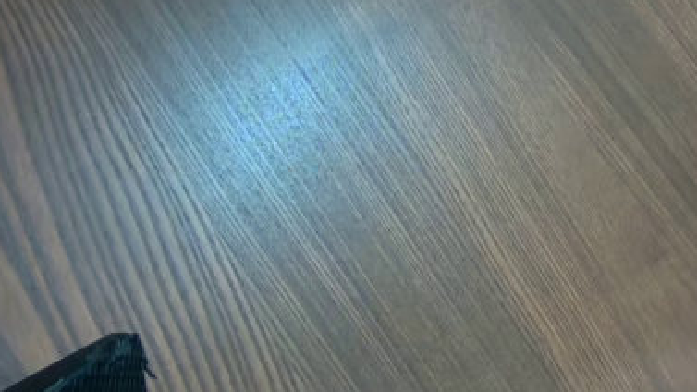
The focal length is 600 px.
What depth does the camera see the spot at column 603, row 176 at? Answer in a sentence. Answer: The photo places the spot at column 603, row 176 at a depth of 13.8 in.
What distance separates the spot at column 496, row 387 from the spot at column 280, row 0? Answer in a sentence. Answer: The distance from the spot at column 496, row 387 to the spot at column 280, row 0 is 10.1 in.
is the camera less than 20 in away from the spot at column 48, row 154 Answer: yes
